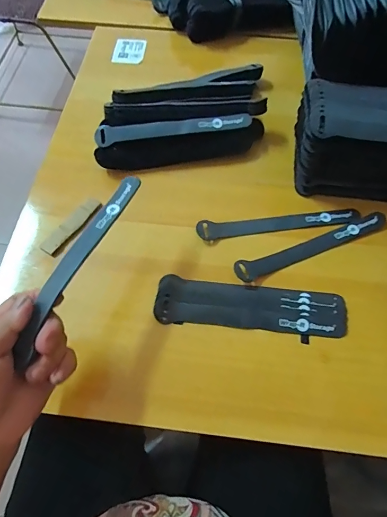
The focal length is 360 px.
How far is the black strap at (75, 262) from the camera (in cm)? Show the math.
Edge pixels: (130, 176), (14, 368)
Real size ≈ 19.6 cm
Apparent size = √((130 - 14)² + (368 - 176)²) = 224 px
Distance = focal length · real size / apparent size = 360 · 19.6 / 224 = 31.5 cm
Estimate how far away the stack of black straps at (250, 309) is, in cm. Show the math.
Edge pixels: (155, 299), (347, 322)
Real size ≈ 20.7 cm
Apparent size = √((347 - 155)² + (322 - 299)²) = 193 px
Distance = focal length · real size / apparent size = 360 · 20.7 / 193 = 38.6 cm
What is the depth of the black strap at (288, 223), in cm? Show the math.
Edge pixels: (195, 230), (359, 217)
Real size ≈ 19.6 cm
Apparent size = √((359 - 195)² + (230 - 217)²) = 165 px
Distance = focal length · real size / apparent size = 360 · 19.6 / 165 = 42.8 cm
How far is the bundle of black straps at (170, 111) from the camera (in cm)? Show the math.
Edge pixels: (94, 135), (267, 105)
Real size ≈ 23.9 cm
Apparent size = √((267 - 94)² + (135 - 105)²) = 176 px
Distance = focal length · real size / apparent size = 360 · 23.9 / 176 = 48.9 cm
